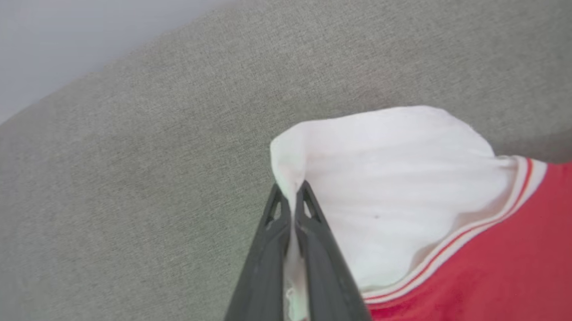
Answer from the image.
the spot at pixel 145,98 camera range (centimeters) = 19.8
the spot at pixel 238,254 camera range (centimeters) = 18.6
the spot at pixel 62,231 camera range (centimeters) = 20.0
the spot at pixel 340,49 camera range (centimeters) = 18.5
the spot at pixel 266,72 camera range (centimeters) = 19.0
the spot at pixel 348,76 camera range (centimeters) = 18.4
